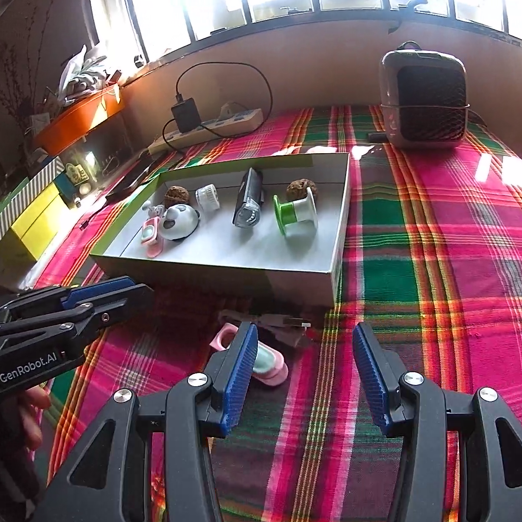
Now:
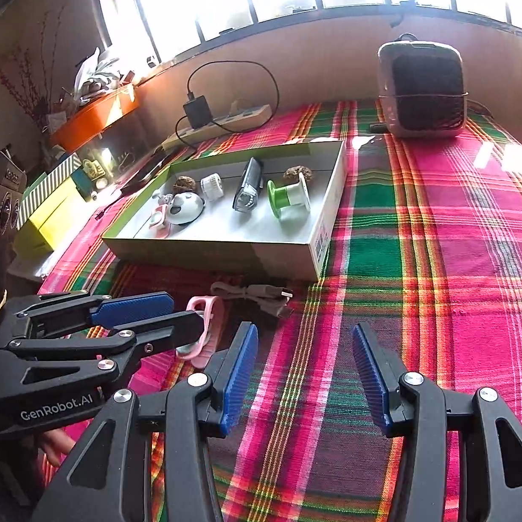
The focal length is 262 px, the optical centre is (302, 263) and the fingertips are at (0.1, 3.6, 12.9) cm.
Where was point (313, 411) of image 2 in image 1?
[342, 443]
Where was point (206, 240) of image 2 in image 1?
[207, 262]
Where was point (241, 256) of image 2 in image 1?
[247, 278]
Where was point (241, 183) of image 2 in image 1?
[242, 196]
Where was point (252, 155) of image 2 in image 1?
[251, 166]
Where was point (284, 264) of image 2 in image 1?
[296, 288]
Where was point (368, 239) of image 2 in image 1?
[381, 261]
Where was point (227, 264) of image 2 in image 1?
[231, 285]
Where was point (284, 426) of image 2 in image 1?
[313, 459]
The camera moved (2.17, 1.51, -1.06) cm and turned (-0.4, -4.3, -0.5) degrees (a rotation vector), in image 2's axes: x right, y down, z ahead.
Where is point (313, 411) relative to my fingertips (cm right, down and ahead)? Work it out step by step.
Same point in image 1: (342, 443)
Lens distortion: too large to triangulate
Depth by eye ≈ 11.9 cm
Right of the camera ≈ 0.6 cm
Down from the camera ≈ 7.6 cm
Offset = (right, down, depth) − fingertips = (0.6, 7.6, 11.9) − (0.1, 3.6, 12.9) = (0.5, 4.0, -1.0) cm
Between the fingers? no
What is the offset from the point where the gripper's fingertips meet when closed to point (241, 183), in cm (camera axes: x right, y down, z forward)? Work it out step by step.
Same point in image 1: (242, 196)
Lens distortion: small
Corrected for the turn = (242, 196) rotated by (0.4, 4.3, 0.5) degrees = (263, 195)
Disparity in x = 263 − 241 = 22 px
Pixels from centre = 263 − 302 = -39 px
Depth = (focal length × move right − pixels from centre × move ahead) / disparity = (262 × 2.17 − (-39) × (-1.06)) / 22 = (568.54 − 41.34) / 22 = 527.2 / 22 = 24.0 cm
Right of the camera ≈ -5.9 cm
Down from the camera ≈ -7.8 cm
Offset = (right, down, depth) − fingertips = (-5.9, -7.8, 24.0) − (0.1, 3.6, 12.9) = (-6.0, -11.4, 11.1) cm
Between the fingers? no
